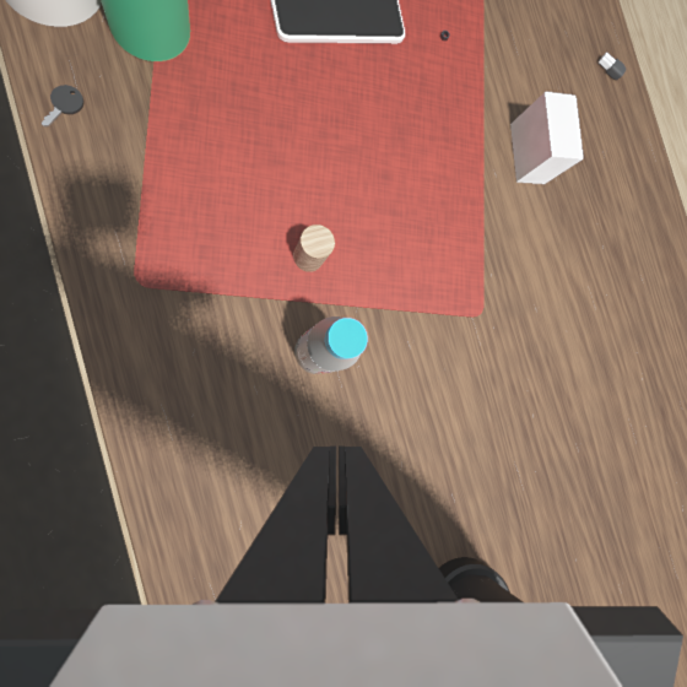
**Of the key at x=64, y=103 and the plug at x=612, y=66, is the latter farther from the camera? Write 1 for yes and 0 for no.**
1

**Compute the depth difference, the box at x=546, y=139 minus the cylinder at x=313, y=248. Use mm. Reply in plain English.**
Looks like 74 millimeters.

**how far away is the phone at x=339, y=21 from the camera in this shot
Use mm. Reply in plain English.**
Around 475 millimeters.

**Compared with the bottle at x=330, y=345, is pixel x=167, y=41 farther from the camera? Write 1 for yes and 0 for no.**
1

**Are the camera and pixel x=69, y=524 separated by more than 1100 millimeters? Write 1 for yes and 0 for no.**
0

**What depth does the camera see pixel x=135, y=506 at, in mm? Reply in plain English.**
That's 386 millimeters.

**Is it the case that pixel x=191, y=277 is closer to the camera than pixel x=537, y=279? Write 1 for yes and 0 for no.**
1

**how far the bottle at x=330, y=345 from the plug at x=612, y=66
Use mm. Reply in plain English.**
Estimated: 553 millimeters.

